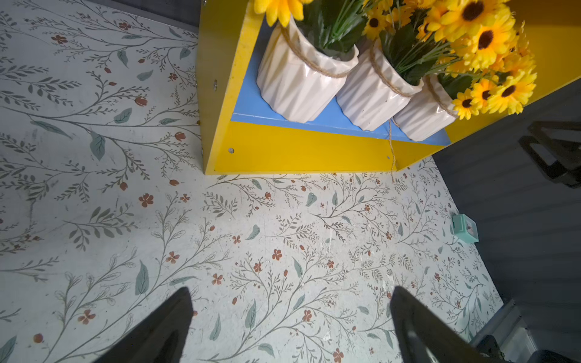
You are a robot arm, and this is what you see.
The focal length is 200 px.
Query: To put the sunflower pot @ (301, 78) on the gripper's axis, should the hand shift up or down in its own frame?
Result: up
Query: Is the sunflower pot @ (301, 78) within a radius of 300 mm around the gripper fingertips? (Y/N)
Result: Y
